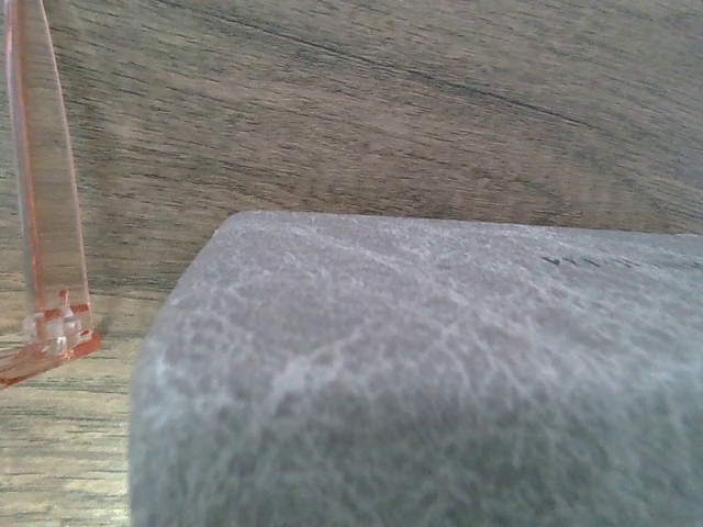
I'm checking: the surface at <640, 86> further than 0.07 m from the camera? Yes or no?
yes

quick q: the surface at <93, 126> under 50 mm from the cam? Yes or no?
no

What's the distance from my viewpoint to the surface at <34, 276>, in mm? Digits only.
99

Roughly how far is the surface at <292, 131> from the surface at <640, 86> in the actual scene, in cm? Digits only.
9.8

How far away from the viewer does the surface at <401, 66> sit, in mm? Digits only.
107

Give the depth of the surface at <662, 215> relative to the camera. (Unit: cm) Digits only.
12.7

